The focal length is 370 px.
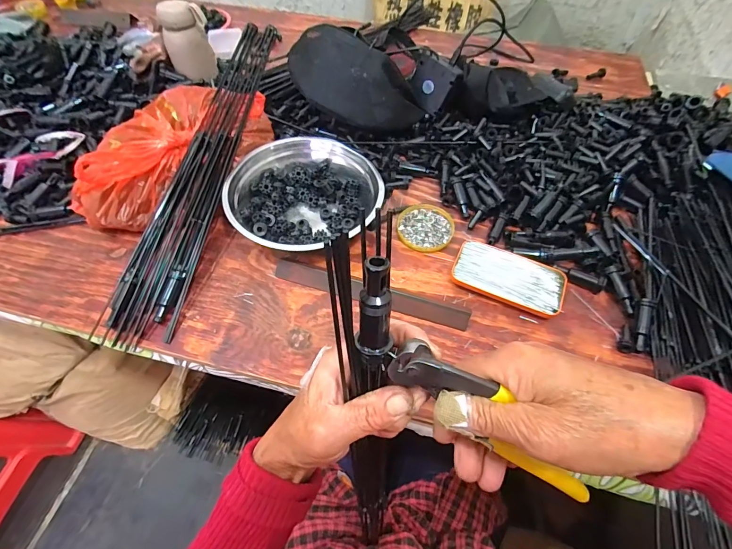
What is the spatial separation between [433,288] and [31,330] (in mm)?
804

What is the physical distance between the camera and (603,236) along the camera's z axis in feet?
1.780

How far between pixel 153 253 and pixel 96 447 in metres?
0.956

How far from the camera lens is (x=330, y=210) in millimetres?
573

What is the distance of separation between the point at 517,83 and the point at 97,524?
1.475 m

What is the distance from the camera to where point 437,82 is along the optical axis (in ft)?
2.067

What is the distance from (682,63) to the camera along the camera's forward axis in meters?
1.092

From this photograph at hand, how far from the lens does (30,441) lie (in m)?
0.931

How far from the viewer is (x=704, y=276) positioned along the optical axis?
0.484 metres

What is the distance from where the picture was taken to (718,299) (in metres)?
0.464

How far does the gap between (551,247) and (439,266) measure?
0.163 m

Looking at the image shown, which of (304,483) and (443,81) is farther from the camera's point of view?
(443,81)

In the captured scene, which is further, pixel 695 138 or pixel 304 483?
pixel 695 138

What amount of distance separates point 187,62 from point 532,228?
2.355 feet

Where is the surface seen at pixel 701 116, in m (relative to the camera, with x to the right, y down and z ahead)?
(0.624, -0.294, 0.685)

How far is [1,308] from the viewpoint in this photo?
1.651 feet

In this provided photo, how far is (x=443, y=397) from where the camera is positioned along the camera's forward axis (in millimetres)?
224

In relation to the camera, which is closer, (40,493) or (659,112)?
(659,112)

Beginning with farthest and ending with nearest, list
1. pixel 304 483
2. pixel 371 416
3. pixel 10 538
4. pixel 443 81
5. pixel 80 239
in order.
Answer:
pixel 10 538 → pixel 443 81 → pixel 80 239 → pixel 304 483 → pixel 371 416

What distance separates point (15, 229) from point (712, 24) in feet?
5.442

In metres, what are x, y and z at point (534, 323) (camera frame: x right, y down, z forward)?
(0.221, 0.064, 0.484)

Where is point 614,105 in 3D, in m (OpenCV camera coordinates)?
(0.488, -0.332, 0.723)

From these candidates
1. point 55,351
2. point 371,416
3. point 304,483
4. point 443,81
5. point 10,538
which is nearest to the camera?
point 371,416
